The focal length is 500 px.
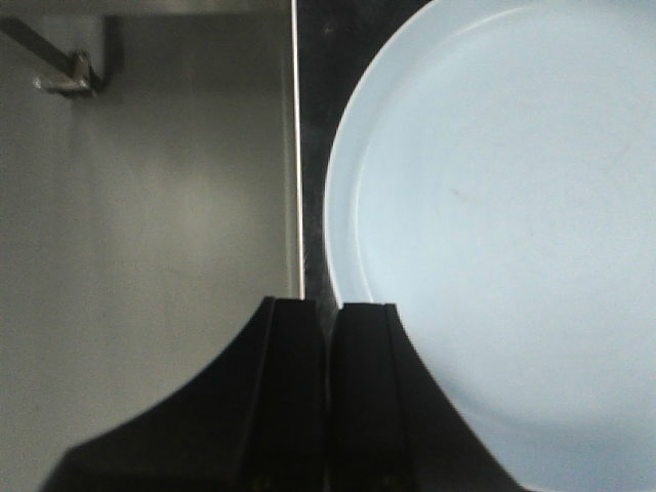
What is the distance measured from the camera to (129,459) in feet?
0.197

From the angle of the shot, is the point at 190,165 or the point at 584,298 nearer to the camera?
the point at 584,298

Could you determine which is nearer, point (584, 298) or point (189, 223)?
point (584, 298)

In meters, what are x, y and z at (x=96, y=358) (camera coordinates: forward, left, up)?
(0.991, 0.430, -0.262)

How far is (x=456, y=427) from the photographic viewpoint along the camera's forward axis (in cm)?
7.5

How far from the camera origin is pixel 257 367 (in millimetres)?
86

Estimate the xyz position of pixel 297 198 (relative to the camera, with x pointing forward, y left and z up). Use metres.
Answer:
(0.202, 0.008, 0.011)

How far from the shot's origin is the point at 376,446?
0.234 ft

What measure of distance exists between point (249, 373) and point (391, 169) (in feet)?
0.374

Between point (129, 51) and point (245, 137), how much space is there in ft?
1.001

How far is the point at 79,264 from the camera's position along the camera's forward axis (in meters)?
1.006

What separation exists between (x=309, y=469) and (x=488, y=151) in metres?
0.144

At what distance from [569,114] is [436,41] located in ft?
0.182

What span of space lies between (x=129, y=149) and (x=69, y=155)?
126mm

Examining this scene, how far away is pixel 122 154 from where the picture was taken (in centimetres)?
102.4

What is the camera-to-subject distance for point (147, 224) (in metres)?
1.016

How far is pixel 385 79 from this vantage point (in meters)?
0.183

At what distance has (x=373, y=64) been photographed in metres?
0.177

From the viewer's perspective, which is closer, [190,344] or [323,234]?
[323,234]

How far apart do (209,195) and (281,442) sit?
0.964 meters

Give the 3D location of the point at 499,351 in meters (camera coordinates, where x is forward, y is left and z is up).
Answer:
(0.177, -0.064, -0.044)
